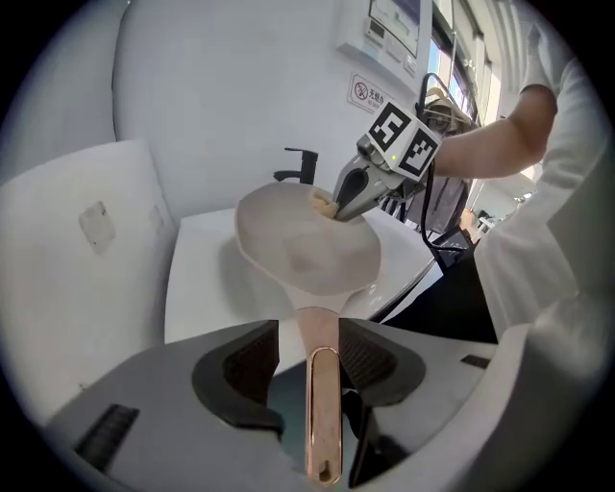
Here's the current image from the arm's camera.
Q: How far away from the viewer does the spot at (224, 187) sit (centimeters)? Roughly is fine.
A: 38
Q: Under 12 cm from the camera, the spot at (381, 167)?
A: Nope
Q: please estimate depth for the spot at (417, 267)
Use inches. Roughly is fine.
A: 13
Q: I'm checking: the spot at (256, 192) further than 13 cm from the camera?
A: Yep
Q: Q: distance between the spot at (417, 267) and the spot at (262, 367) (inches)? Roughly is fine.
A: 16
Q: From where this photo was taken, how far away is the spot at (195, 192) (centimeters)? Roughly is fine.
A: 34
